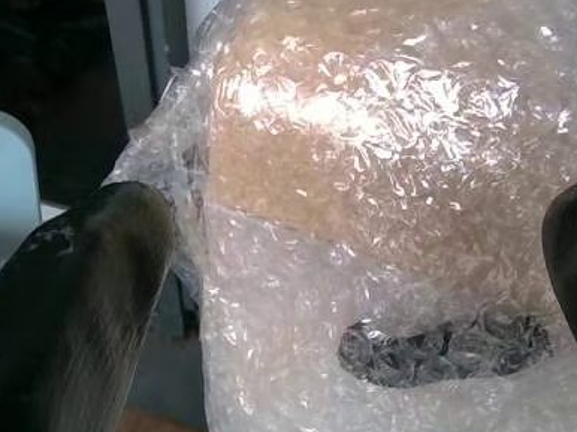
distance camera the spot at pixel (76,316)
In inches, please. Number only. 2.7
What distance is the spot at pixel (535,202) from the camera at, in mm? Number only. 120
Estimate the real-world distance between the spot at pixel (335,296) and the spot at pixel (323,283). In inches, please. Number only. 0.2
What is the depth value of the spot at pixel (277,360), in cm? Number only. 17.4
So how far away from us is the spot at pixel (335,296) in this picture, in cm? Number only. 15.2
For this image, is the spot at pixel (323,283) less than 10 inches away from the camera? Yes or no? yes
